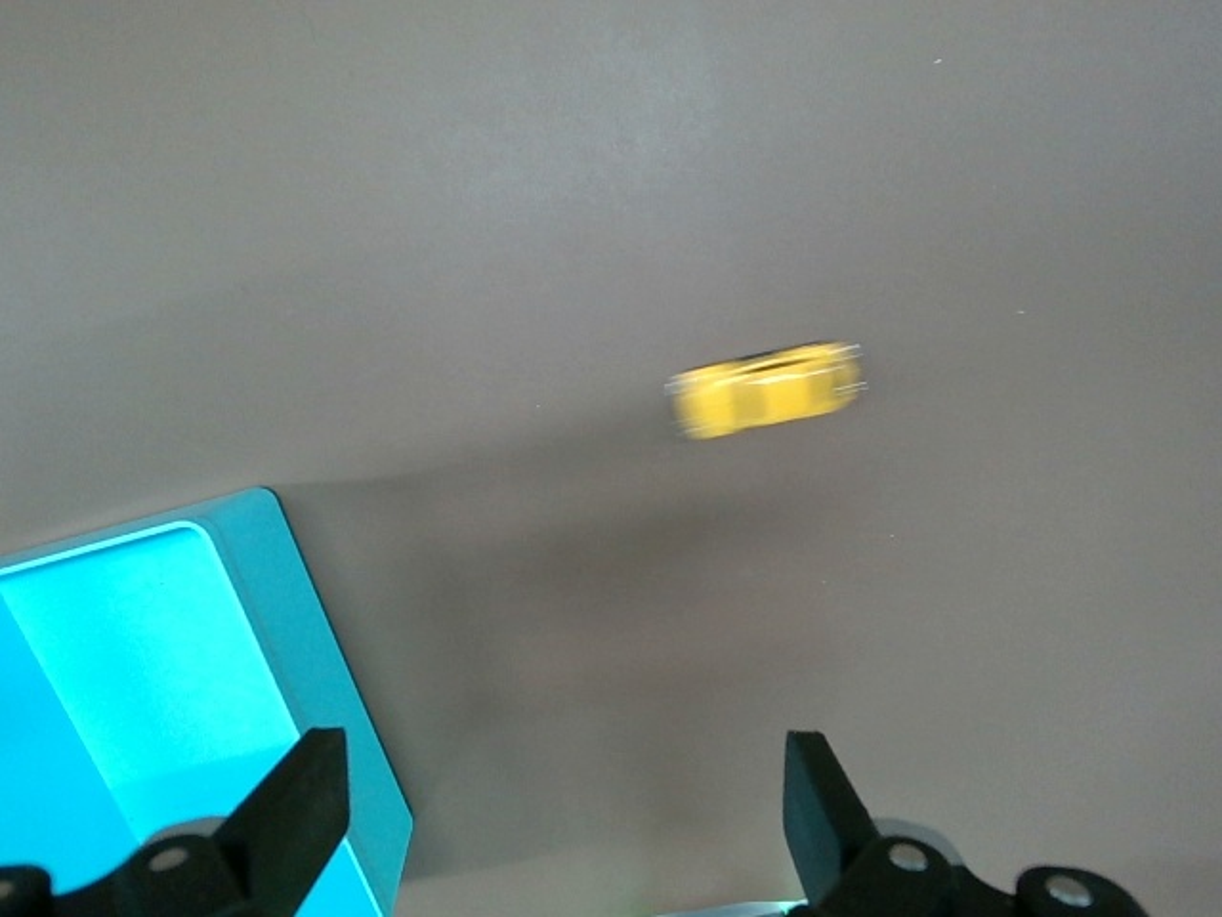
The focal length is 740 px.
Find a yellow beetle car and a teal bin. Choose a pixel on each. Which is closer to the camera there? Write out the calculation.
Yellow beetle car: at (760, 390), depth ≈ 49.7 cm
Teal bin: at (172, 658), depth ≈ 54.9 cm
Compare the depths: 49.7 < 54.9
Closer: yellow beetle car
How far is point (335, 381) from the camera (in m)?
0.497
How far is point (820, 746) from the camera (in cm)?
14.1
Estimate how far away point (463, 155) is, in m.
0.458
